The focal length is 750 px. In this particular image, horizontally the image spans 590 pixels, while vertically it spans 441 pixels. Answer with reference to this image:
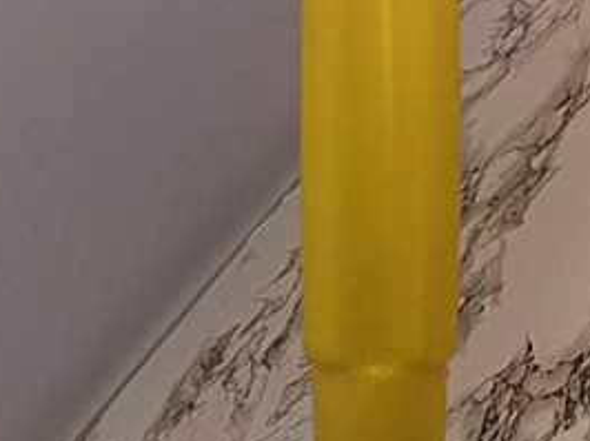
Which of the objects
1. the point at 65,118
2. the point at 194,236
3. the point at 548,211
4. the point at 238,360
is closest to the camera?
the point at 548,211

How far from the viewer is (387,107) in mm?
72

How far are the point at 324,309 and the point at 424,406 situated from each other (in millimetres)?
15

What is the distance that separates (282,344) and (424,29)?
1.373 ft

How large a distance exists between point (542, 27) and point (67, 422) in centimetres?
48.6

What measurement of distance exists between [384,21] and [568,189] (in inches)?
14.51

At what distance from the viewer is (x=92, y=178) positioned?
55.0 cm

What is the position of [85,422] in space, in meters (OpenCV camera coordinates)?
(-0.165, 0.158, 0.559)

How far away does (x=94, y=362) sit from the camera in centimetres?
57.9

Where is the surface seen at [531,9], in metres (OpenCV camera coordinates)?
(0.189, -0.170, 0.566)

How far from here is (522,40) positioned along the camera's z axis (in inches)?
21.32

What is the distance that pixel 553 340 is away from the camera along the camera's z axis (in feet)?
1.140

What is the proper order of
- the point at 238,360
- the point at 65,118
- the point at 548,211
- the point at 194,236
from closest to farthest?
the point at 548,211 < the point at 238,360 < the point at 65,118 < the point at 194,236

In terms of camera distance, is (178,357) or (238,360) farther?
(178,357)

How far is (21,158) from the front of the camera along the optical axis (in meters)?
0.520

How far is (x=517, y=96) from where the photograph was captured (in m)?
0.499

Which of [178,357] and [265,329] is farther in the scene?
[178,357]

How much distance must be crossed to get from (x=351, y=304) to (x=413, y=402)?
0.013m

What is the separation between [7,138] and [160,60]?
130 mm

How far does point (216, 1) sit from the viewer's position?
56.9 cm

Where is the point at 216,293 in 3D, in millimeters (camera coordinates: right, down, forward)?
(-60, 55, 565)

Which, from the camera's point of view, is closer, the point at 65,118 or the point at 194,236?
the point at 65,118

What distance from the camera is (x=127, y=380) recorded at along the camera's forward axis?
56.5 centimetres
